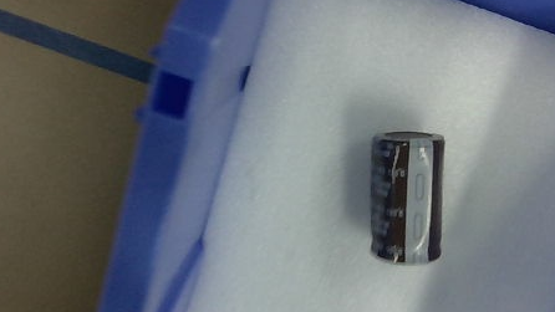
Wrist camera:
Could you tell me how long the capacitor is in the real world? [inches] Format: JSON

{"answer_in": 2.3}

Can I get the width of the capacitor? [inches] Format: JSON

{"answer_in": 1.2}

